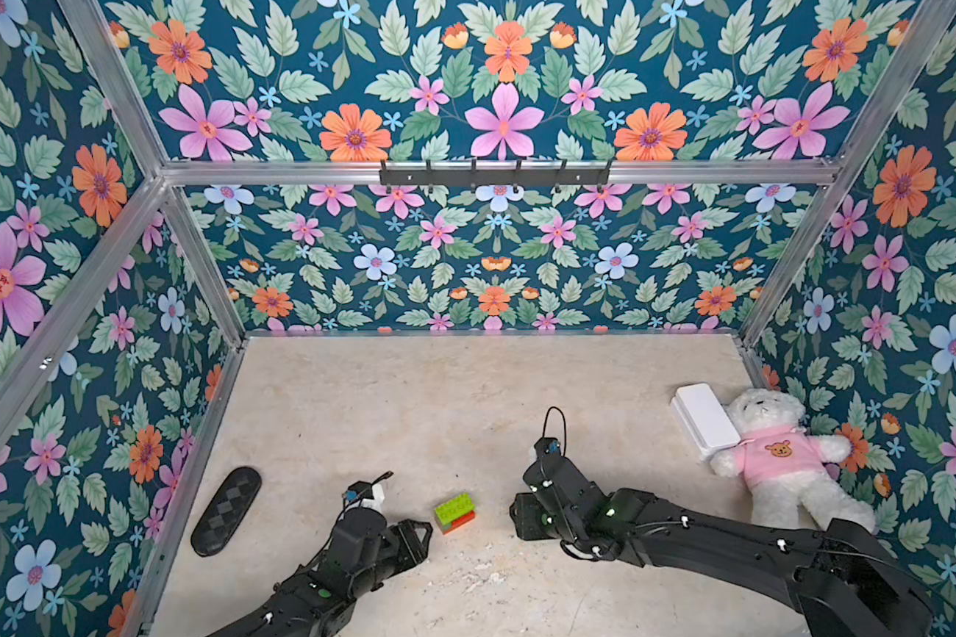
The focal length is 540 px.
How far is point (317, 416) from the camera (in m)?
1.086
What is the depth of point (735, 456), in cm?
95.6
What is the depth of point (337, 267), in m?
1.120
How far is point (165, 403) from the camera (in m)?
1.012
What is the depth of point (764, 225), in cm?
105.5
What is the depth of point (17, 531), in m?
0.686
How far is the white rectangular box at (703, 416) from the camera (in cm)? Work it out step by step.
Endpoints: (684, 386), (722, 447)
True span ≈ 13.7 cm
Span in pixels = √((722 − 684)² + (447 − 386)²) = 72 px
Distance = focal length × true span / span in pixels = 540 × 13.7 / 72 = 102.8 cm
